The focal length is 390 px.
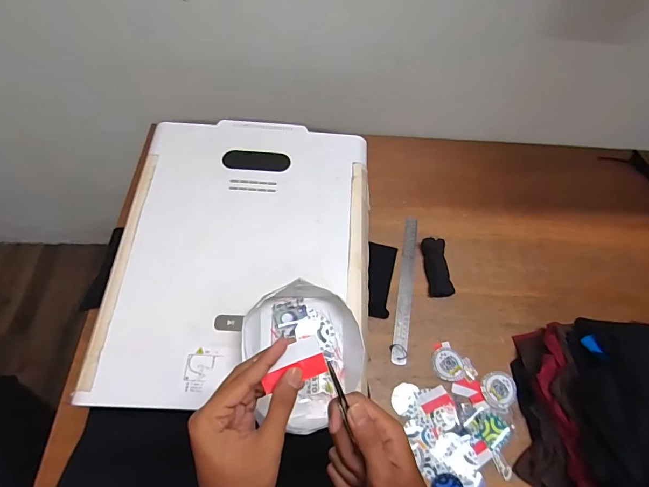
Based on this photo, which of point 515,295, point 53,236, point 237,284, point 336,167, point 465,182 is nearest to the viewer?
point 237,284

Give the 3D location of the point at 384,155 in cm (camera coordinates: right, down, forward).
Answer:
(15.5, -22.7, 100.2)

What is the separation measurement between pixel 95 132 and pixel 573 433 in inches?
84.15

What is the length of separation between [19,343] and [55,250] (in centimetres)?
39.8

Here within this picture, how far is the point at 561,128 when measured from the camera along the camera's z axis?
105.1 cm

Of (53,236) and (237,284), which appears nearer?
(237,284)

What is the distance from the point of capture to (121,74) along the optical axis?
69.87 inches

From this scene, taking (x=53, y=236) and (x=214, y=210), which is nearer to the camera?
(x=214, y=210)

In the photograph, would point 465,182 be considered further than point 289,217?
Yes

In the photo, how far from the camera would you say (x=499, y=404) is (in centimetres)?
70.0

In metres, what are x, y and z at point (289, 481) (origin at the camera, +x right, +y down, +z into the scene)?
(-0.057, 0.393, 0.644)

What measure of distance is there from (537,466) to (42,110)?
2141 mm

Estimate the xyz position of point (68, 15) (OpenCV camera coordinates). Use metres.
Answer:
(-1.010, -0.901, 1.571)

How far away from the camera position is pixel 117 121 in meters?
1.886

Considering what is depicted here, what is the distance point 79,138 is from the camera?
187.3 centimetres

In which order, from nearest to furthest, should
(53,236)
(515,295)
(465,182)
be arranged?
(515,295)
(465,182)
(53,236)

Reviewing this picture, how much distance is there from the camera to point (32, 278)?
164.5cm

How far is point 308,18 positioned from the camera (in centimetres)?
132.0

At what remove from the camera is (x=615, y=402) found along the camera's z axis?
0.568 metres

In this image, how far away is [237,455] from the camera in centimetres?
31.1

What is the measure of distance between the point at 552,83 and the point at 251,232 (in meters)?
0.872

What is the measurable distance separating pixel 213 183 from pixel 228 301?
222 millimetres

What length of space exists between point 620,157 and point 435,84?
1.690 feet
